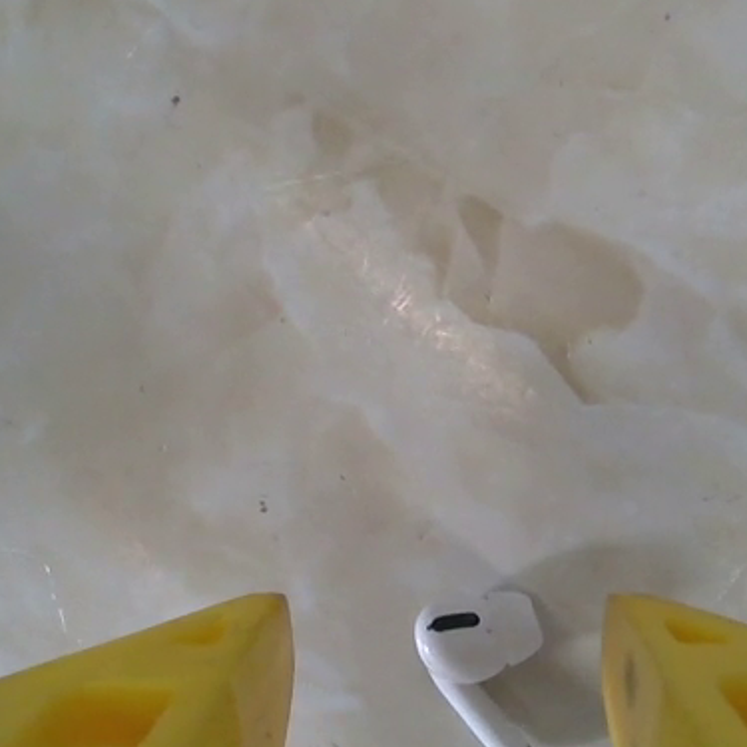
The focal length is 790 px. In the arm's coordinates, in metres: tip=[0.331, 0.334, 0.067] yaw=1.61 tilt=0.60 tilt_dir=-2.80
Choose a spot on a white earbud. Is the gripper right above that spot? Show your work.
White earbud: at (475, 638)
Going straight down, the gripper lands at: (504, 557)
Error right in the image ≈ -0.005 m
Error up in the image ≈ -0.014 m
Image right, in the arm's axes = (cos(yaw), sin(yaw)) = (cos(1.61), sin(1.61)) = (-0.039, 0.999)
Image up, in the arm's axes = (-sin(yaw), cos(yaw)) = (-0.999, -0.039)
Move = error right · image right + error up · image up = -0.005 · (-0.039, 0.999) + (-0.014) · (-0.999, -0.039) = (0.014, -0.004) m
Target = tip + move = (0.331, 0.334) + (0.014, -0.004) = (0.345, 0.330) m
Length of the move = √(0.014² + (-0.004)²) = 0.015 m
Lined up (within 0.02 m)? 0.015 < 0.02, so yes
